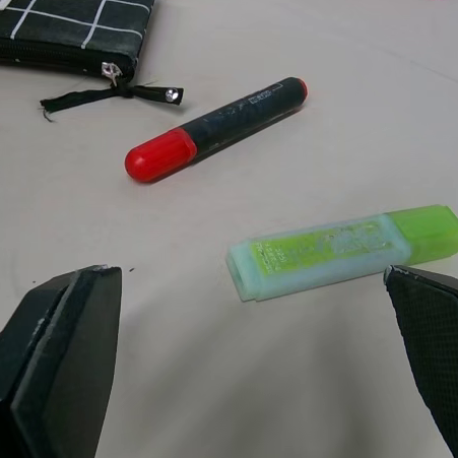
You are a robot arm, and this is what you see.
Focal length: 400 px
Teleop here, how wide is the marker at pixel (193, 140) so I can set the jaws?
18 millimetres
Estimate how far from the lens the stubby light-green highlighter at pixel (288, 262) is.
169 millimetres
